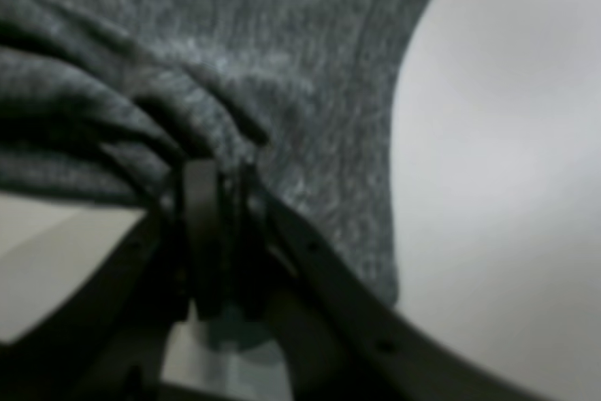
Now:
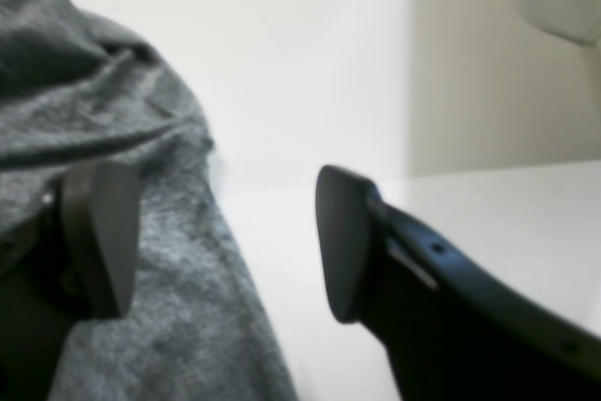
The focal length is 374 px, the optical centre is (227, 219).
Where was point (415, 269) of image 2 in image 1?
on the gripper
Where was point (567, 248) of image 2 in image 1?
out of view
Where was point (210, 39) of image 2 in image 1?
out of view
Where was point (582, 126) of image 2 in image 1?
out of view
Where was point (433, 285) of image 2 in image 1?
on the gripper
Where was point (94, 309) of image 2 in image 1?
on the gripper
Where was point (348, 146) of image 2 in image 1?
out of view
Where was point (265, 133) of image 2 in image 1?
out of view
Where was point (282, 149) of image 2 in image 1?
out of view
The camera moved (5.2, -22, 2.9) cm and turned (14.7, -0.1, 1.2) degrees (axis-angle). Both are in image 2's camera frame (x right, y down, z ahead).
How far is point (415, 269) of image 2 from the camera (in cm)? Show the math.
Same point in image 1: it moves with the camera, so can't triangulate
Depth ~ 7.2 cm
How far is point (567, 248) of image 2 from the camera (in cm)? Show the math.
Same point in image 1: out of view, so can't triangulate
Depth ~ 22.4 cm
